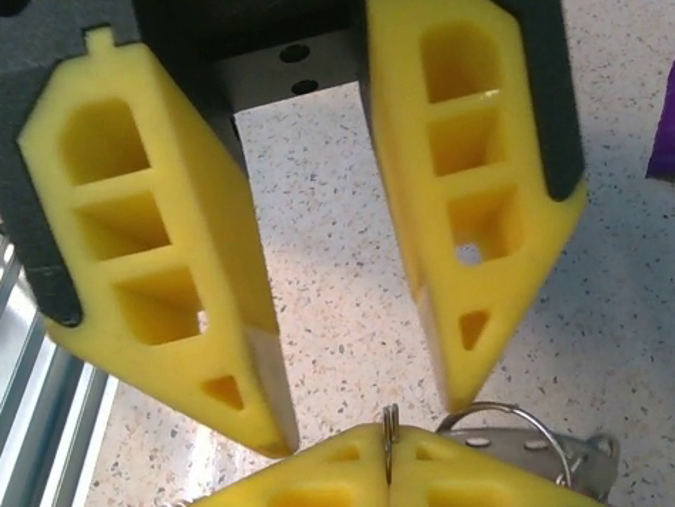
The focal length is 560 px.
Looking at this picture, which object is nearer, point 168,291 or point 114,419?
point 168,291

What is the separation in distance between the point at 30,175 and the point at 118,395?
220 mm

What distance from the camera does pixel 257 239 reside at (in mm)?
116

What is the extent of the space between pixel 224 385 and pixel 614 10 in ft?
1.297

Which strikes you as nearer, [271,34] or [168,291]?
[168,291]

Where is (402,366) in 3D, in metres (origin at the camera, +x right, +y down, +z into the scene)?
(0.030, 0.052, 0.255)

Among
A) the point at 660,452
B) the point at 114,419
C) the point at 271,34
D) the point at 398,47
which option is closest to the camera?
the point at 398,47

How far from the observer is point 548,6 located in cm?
7.5

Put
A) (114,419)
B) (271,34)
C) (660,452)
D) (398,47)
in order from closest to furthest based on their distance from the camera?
(398,47) < (271,34) < (660,452) < (114,419)

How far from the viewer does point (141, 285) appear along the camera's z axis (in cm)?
8.1

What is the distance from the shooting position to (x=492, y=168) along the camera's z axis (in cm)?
7.8

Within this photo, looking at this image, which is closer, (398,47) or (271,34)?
(398,47)

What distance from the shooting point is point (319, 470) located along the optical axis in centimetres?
7.5

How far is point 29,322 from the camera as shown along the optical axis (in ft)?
1.010

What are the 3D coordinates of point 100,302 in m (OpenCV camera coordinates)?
(-0.032, 0.007, 0.079)

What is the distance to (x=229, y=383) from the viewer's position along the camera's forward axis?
85 millimetres

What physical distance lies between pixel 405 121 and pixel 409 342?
0.195m

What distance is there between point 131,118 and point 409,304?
8.19 inches

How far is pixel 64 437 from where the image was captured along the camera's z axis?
269 mm

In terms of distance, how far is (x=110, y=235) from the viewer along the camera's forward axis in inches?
3.25

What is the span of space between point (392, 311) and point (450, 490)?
20.2 centimetres

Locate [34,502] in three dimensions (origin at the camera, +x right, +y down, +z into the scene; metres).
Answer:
(-0.132, 0.109, 0.255)

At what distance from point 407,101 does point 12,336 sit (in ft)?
0.975
